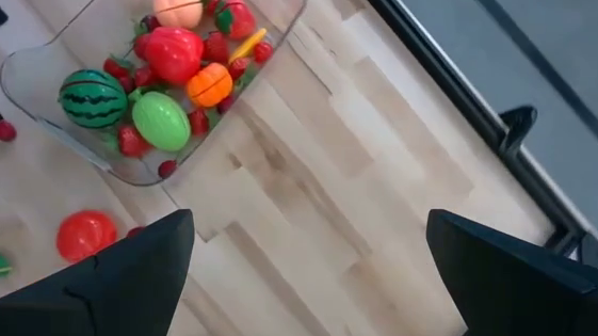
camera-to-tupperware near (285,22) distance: 446mm
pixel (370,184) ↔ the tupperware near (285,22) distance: 232mm
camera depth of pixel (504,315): 79mm
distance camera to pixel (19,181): 359mm
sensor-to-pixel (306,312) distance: 394mm
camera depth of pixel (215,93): 370mm
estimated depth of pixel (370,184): 432mm
